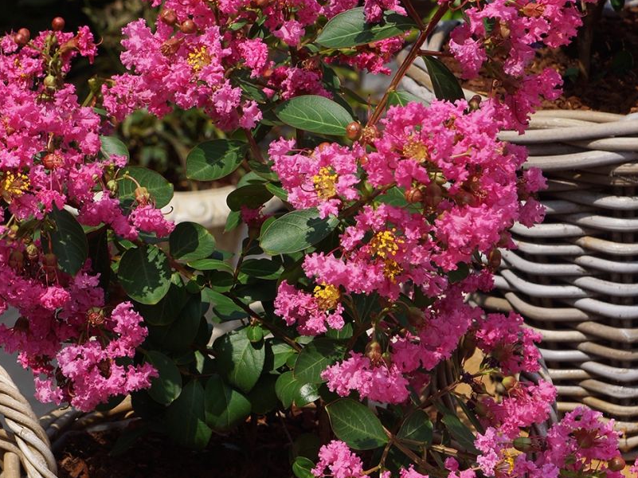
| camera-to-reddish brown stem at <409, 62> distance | 116.1 cm. |
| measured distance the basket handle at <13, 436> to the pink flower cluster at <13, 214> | 16.7 cm. |
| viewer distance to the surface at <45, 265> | 112.5 cm. |
